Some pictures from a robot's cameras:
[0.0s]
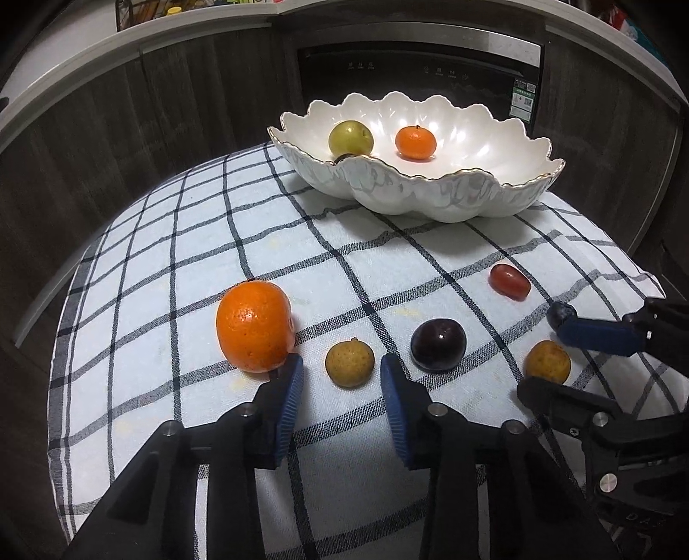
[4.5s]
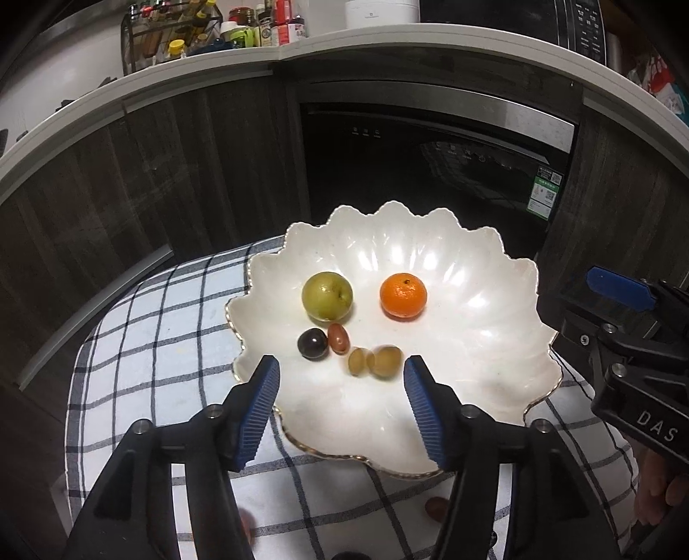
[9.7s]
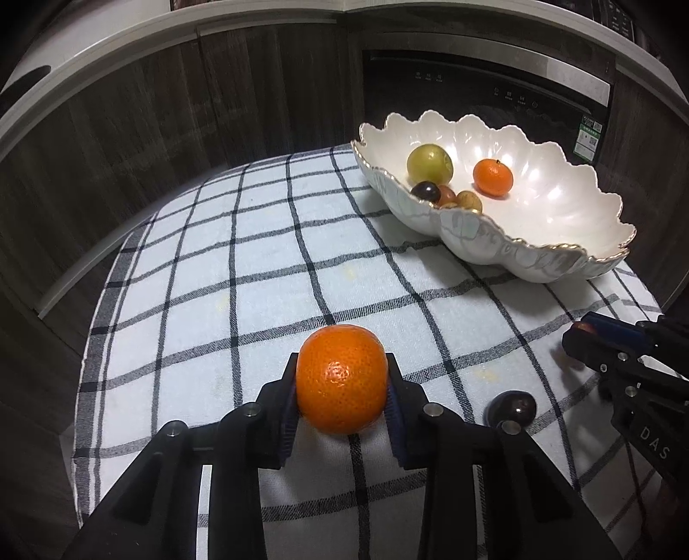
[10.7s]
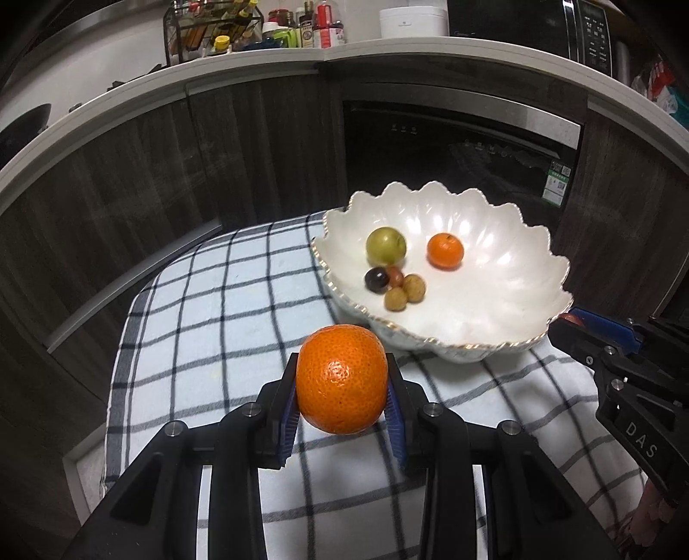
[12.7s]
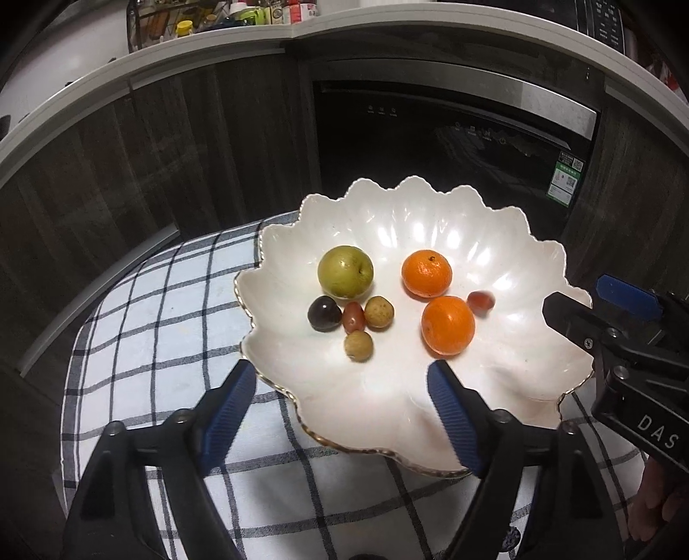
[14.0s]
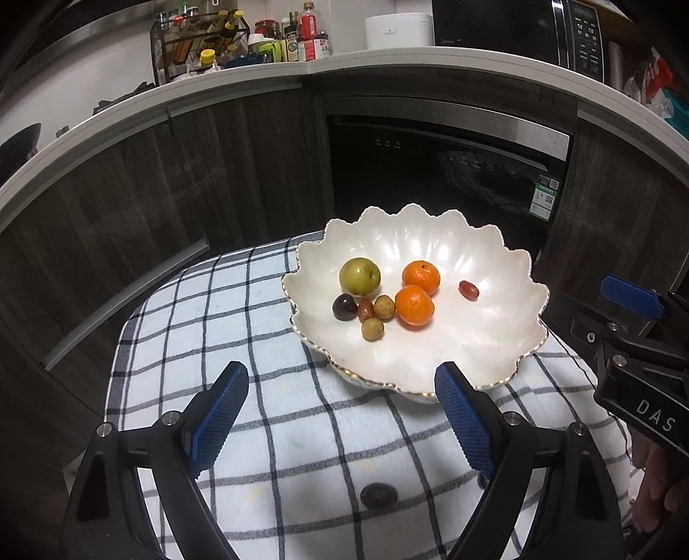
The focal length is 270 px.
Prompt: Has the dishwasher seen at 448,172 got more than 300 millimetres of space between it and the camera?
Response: yes

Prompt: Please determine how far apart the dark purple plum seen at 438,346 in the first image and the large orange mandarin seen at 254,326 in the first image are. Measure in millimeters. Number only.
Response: 83

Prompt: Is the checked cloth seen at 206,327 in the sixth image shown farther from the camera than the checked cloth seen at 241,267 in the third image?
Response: yes

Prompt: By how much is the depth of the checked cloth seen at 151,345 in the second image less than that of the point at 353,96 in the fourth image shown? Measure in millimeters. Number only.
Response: 309

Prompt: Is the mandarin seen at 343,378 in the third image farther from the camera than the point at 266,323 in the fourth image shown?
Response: no

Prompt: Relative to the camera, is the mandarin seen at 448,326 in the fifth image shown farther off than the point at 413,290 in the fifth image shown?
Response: no

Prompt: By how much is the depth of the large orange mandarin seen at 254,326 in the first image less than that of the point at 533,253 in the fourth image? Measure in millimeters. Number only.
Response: 156

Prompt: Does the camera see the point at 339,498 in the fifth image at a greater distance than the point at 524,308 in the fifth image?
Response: no

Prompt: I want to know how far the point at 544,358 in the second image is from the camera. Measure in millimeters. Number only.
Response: 159

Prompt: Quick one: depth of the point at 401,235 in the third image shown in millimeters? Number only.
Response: 217

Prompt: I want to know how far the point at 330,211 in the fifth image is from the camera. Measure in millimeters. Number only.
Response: 265

